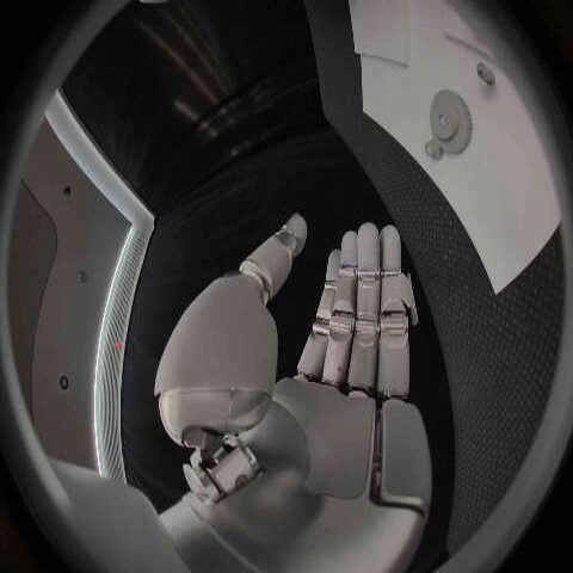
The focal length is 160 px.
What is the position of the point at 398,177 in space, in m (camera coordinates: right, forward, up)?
(0.203, 0.236, 0.164)

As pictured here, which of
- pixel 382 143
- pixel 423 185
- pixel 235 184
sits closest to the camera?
pixel 423 185

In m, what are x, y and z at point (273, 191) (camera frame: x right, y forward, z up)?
(-0.088, 0.900, 0.455)

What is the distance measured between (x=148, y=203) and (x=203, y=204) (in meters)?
0.950

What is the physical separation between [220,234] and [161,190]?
110.4cm

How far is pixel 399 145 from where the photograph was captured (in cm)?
19.8

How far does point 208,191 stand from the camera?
1.182 metres

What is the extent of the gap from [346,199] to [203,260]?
2.811 feet

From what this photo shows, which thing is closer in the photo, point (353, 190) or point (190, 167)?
point (353, 190)

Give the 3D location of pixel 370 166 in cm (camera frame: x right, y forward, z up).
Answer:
(20.0, 32.7, 23.7)

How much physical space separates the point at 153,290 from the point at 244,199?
0.946 metres

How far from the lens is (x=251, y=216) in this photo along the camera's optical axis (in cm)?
89.2

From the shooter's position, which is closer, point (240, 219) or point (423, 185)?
point (423, 185)

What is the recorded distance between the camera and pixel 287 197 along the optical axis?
85.1 cm

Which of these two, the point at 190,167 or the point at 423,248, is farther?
the point at 190,167

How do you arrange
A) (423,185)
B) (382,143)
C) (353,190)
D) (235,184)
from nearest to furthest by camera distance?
(423,185) < (382,143) < (353,190) < (235,184)

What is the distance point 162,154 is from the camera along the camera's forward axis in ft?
3.324

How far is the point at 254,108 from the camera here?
90.3 cm

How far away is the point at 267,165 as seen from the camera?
3.328ft

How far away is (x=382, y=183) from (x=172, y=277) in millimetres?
1261

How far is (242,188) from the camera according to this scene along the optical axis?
3.337 ft

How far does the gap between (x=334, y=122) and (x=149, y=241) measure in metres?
1.905

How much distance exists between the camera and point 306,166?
2.923ft
